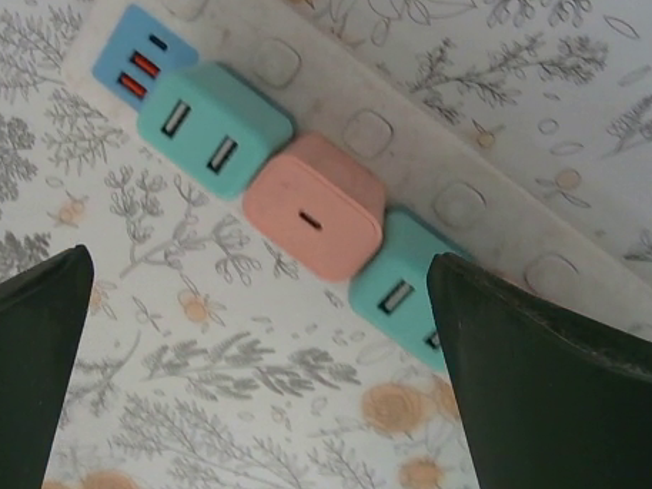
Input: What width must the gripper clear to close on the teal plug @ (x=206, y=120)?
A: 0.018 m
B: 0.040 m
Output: B: 0.040 m
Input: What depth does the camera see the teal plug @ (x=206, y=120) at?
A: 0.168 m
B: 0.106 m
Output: A: 0.168 m
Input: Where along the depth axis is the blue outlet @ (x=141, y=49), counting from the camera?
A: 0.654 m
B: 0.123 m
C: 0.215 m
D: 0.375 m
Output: C: 0.215 m
